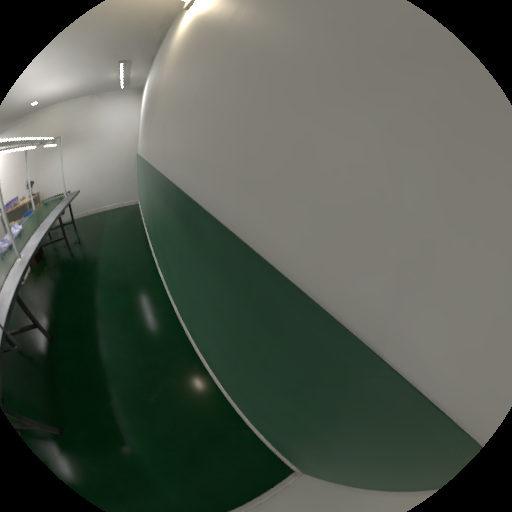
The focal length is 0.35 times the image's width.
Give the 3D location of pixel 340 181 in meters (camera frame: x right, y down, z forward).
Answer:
(0.083, -0.073, 0.152)

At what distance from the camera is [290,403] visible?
1.063 feet

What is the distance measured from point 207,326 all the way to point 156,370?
0.835m

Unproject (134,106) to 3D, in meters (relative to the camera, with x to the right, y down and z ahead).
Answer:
(-2.508, -3.086, 2.147)

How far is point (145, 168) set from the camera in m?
1.431

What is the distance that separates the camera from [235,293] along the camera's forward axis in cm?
38.2

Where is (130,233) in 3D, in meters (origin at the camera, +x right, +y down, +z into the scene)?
(-2.034, -0.365, 2.396)

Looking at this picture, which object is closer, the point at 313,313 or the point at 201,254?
the point at 313,313

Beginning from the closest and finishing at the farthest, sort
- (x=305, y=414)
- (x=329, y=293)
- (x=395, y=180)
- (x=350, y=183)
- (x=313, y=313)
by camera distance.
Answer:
(x=395, y=180), (x=350, y=183), (x=329, y=293), (x=313, y=313), (x=305, y=414)

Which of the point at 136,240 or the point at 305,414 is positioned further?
the point at 136,240

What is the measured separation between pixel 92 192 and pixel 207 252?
167.84 inches

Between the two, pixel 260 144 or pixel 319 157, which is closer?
pixel 319 157

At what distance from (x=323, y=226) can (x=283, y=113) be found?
0.152 meters

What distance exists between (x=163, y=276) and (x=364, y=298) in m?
1.777

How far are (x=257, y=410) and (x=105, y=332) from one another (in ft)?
4.687

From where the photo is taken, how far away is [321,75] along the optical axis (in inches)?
4.51

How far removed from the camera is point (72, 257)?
1636 mm

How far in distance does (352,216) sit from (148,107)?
2.128 metres

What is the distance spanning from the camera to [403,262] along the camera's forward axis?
0.395 ft

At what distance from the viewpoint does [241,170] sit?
26.7 cm

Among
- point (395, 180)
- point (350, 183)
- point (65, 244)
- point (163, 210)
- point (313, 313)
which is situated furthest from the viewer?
point (65, 244)

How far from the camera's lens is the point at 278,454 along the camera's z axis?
22.91 inches

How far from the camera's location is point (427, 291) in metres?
0.104
